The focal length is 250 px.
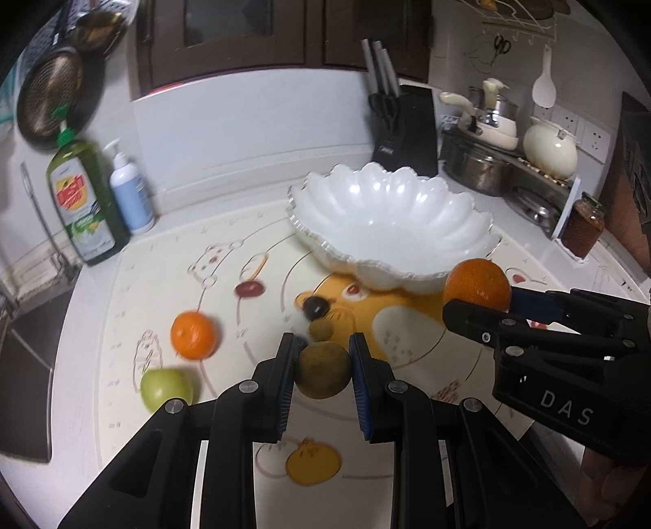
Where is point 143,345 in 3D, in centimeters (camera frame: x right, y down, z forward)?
(-20.3, 7.8, 22.2)

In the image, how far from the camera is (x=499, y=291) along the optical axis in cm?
11.8

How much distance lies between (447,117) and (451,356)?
0.635m

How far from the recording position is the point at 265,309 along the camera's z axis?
0.268 m

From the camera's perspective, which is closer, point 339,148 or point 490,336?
point 490,336

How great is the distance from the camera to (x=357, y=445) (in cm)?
16.6

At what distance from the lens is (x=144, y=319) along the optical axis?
0.248 meters

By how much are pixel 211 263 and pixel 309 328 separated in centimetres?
17.8

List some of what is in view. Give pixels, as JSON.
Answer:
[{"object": "dish soap bottle", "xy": [81, 204]}]

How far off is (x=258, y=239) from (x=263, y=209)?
3.56 inches

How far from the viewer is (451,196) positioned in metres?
0.363

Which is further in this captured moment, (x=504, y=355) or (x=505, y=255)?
(x=505, y=255)

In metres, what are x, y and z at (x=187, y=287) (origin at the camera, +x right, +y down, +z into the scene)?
(-0.173, 0.015, 0.288)

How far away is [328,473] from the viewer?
14.9cm

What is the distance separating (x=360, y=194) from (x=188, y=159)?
34.2 centimetres

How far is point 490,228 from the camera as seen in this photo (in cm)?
28.4

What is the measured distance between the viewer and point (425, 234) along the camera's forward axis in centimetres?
36.6

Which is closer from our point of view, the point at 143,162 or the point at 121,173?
the point at 121,173
